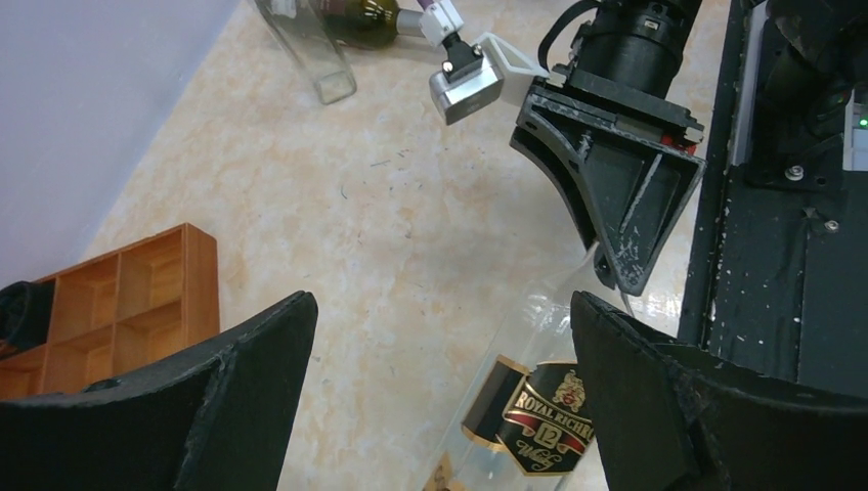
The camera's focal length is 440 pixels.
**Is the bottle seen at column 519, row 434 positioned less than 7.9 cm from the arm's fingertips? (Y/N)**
N

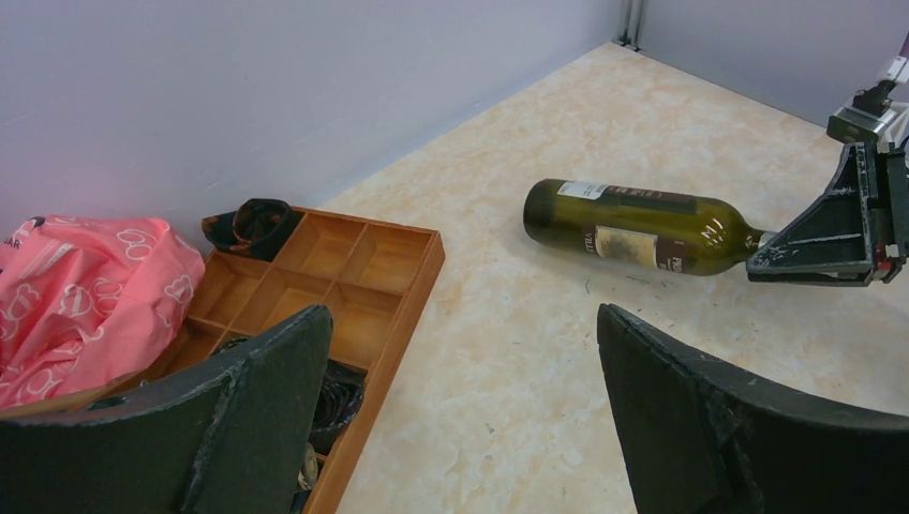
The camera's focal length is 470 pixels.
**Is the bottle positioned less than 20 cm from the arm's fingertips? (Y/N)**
N

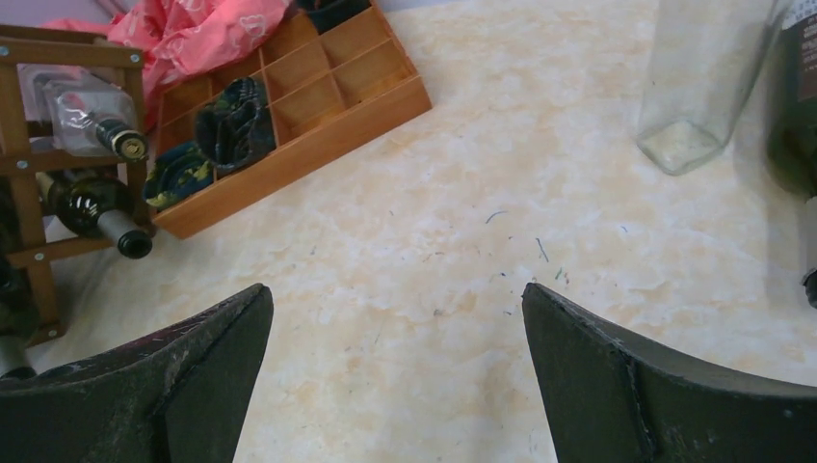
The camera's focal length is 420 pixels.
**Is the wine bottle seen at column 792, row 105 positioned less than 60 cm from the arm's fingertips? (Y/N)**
Y

